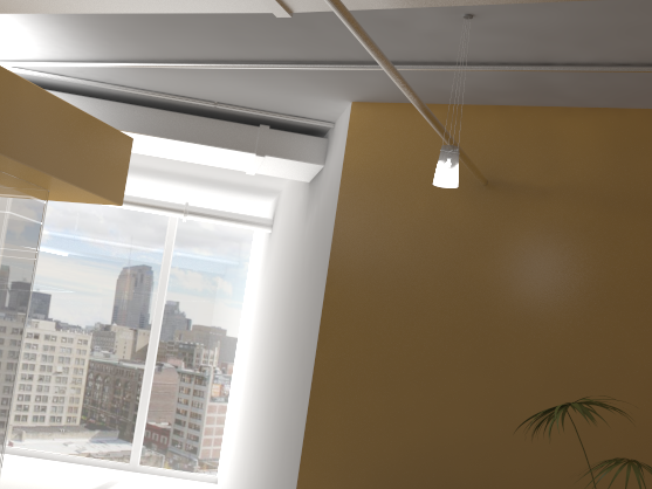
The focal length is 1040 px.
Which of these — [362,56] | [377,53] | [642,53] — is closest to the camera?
[377,53]

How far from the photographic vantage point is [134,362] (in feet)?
56.4

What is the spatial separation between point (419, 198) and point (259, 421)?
4.60m

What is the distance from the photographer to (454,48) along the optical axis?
816 cm

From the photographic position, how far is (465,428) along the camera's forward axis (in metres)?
9.02

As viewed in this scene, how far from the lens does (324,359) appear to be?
957 cm

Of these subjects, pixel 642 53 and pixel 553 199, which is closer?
pixel 642 53

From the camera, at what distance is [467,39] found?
7.93 meters

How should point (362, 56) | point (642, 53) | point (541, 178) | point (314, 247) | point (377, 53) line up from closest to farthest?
1. point (377, 53)
2. point (642, 53)
3. point (362, 56)
4. point (541, 178)
5. point (314, 247)

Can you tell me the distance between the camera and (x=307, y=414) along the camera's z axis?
31.2 ft

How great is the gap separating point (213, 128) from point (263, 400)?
3.73 meters

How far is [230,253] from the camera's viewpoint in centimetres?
1769

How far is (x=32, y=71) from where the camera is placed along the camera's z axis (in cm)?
1030

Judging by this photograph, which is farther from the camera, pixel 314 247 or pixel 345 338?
pixel 314 247

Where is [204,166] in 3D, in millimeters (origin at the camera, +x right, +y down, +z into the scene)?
(-1634, -1043, 13873)

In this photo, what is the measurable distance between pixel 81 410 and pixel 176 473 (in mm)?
1900

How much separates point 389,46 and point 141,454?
10689 mm

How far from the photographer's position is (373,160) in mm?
9764

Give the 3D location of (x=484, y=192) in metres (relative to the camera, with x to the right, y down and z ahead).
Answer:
(1.39, -0.46, 9.36)

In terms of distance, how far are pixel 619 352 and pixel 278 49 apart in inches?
149

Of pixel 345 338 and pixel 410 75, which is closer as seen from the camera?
pixel 410 75

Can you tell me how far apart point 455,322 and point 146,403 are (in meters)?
9.11

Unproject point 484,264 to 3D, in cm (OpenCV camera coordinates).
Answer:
(138, 18, 924)
